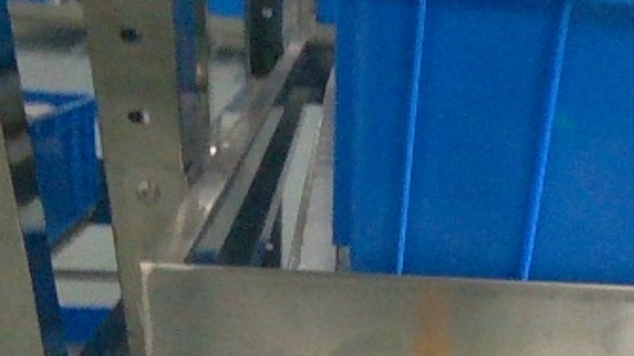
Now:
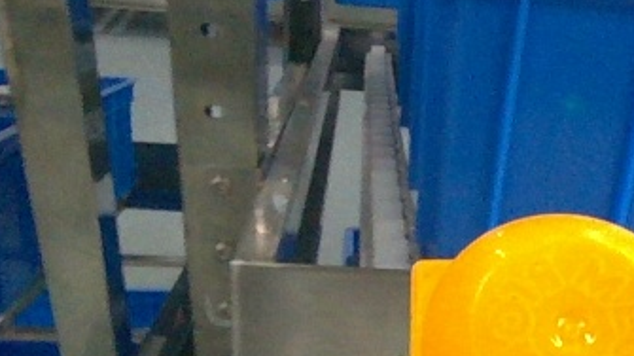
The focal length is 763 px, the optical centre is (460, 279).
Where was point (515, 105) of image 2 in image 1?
[422, 102]
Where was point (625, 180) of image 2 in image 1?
[536, 178]
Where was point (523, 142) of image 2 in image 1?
[432, 141]
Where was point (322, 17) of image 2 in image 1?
[289, 33]
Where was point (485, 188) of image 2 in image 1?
[396, 187]
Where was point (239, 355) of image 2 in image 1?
out of view
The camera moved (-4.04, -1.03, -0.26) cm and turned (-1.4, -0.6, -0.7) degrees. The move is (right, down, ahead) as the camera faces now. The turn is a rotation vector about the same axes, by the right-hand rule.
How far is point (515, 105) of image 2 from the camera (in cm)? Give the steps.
In image 1: (422, 102)
Lens distortion: small
Without the rotation = (422, 102) rotated by (1.4, 0.6, 0.7) degrees = (432, 82)
Disparity in x = 432 - 515 = -83 px
Pixels from centre = 432 - 460 = -28 px
Depth = (focal length · move right - pixels from centre · move ahead) / disparity = (763 · (-4.04) - (-28) · (-0.26)) / (-83) = (-3082.52 - 7.28) / (-83) = -3089.8 / (-83) = 37.2 cm
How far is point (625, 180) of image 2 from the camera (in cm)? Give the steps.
In image 1: (536, 178)
Lens distortion: small
Without the rotation = (536, 178) rotated by (1.4, 0.6, 0.7) degrees = (546, 160)
Disparity in x = 546 - 625 = -79 px
Pixels from centre = 546 - 460 = 86 px
Depth = (focal length · move right - pixels from centre · move ahead) / disparity = (763 · (-4.04) - 86 · (-0.26)) / (-79) = (-3082.52 - (-22.36)) / (-79) = -3060.16 / (-79) = 38.7 cm
